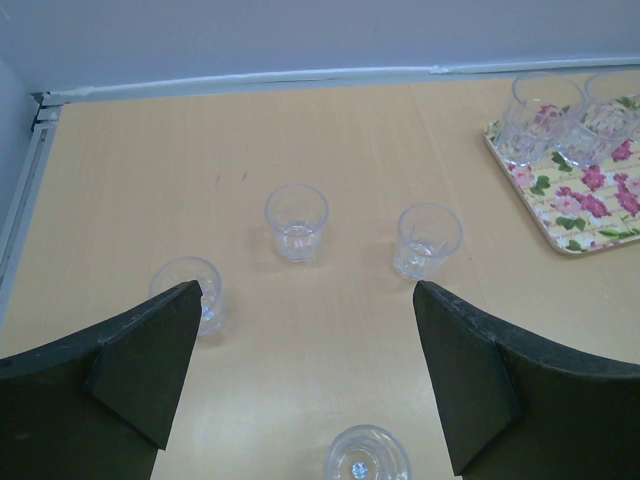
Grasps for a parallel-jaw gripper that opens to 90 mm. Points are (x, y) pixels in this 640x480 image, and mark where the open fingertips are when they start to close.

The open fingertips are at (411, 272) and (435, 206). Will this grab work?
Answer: Yes

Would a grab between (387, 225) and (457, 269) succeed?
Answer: Yes

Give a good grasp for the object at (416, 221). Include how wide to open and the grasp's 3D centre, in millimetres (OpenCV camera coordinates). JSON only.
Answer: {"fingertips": [[387, 224], [462, 260]], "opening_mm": 86, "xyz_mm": [108, -4, 416]}

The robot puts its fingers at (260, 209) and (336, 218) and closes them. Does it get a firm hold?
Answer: Yes

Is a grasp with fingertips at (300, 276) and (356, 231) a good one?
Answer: No

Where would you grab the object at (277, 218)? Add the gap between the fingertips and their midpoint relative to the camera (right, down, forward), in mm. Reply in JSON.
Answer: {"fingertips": [[256, 221], [336, 217]], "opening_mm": 87, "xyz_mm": [-28, -28, 426]}

